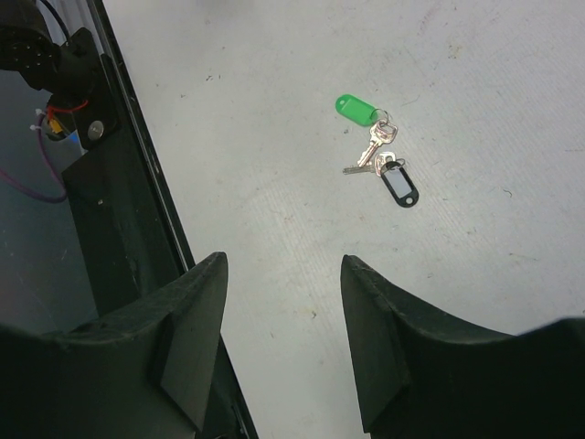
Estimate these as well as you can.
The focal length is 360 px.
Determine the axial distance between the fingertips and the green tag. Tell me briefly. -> 24.9 centimeters in the pointing direction.
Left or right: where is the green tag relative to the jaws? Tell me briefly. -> Right.
